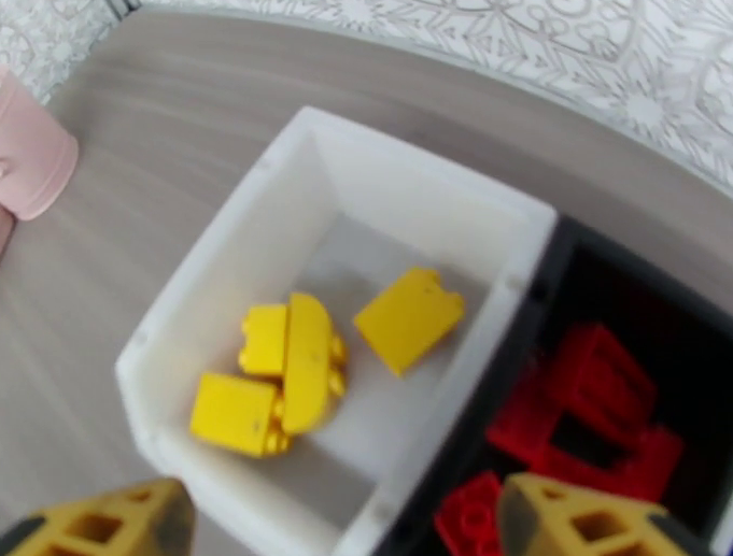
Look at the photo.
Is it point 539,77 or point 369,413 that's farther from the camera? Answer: point 539,77
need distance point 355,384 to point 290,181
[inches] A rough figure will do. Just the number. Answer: 4
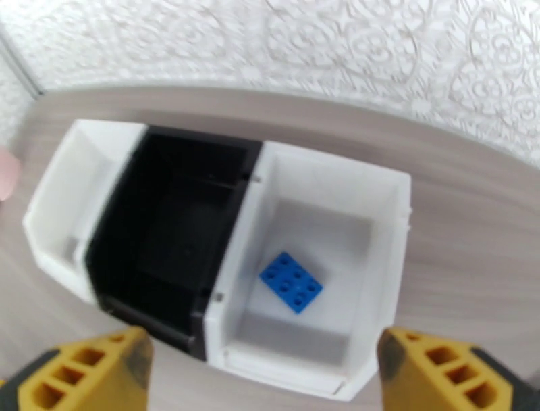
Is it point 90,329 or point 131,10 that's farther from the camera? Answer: point 131,10
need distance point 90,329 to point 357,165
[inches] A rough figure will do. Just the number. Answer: 13
